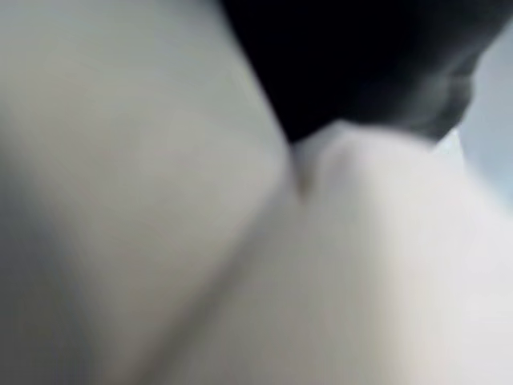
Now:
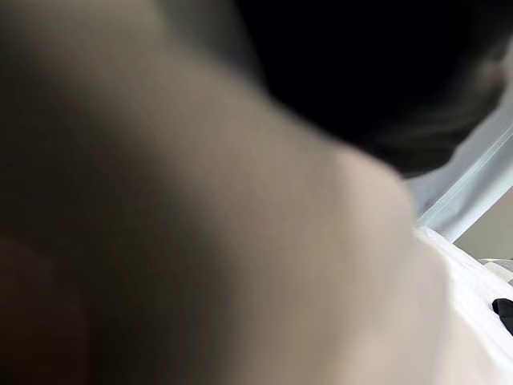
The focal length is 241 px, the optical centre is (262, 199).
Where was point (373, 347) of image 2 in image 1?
out of view
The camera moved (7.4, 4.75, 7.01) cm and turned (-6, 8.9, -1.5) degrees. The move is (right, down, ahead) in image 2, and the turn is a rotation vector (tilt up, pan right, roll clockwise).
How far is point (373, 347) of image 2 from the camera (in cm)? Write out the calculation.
In image 1: out of view, so can't triangulate
Depth ≈ 6.7 cm
